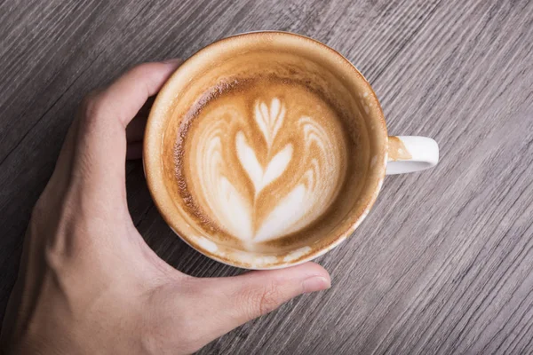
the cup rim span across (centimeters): 9
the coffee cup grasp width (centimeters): 12
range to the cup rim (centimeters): 27
